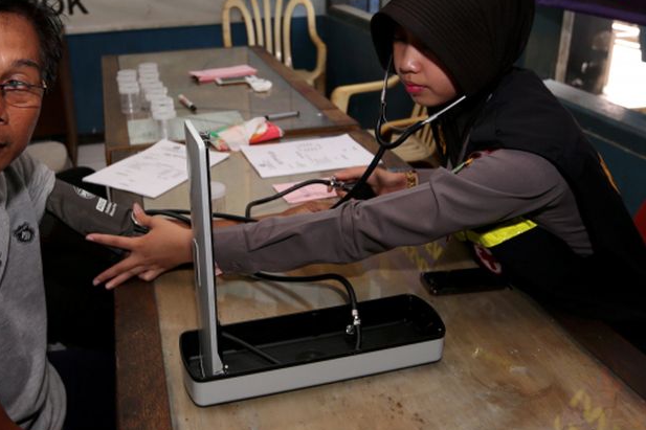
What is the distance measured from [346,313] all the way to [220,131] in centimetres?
103

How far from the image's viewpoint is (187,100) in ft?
7.35

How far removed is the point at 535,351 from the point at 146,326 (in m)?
0.58

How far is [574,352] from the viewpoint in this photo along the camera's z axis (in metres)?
1.00

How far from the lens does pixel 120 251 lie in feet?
4.35

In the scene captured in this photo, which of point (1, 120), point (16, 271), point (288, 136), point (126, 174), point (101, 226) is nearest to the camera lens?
point (1, 120)

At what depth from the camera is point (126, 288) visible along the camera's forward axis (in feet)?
3.62

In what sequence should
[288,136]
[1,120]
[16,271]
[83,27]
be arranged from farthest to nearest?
[83,27], [288,136], [16,271], [1,120]

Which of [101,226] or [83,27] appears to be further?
[83,27]

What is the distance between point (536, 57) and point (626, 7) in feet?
2.26

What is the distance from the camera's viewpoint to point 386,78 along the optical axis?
1.35m

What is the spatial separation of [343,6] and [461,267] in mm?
3313

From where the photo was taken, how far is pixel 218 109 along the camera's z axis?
7.13ft

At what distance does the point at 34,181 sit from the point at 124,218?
19cm

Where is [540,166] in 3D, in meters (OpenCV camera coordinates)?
(0.33, -0.08, 1.05)

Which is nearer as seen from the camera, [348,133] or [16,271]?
[16,271]

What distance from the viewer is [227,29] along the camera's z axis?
149 inches

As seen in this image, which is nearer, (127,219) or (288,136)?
(127,219)

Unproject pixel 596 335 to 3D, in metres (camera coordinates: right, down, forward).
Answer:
(0.40, 0.17, 1.03)

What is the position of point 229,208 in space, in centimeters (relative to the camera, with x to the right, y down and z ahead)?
(-20, -1, 139)

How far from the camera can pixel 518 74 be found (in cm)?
118

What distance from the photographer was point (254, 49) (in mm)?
3170

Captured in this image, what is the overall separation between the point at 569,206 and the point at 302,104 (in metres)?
1.26
